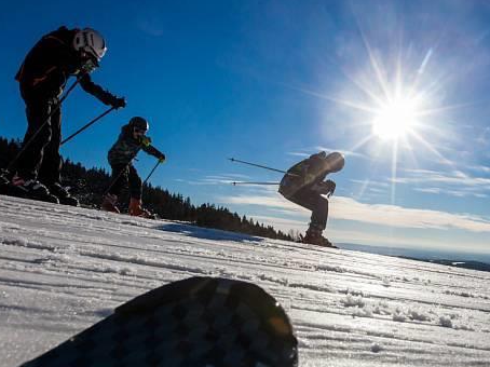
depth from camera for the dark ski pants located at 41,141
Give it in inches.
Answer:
approx. 147.9 inches
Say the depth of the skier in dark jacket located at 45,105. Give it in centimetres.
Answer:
approx. 372.0 centimetres
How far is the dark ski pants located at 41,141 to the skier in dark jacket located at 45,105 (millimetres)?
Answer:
approx. 308 millimetres
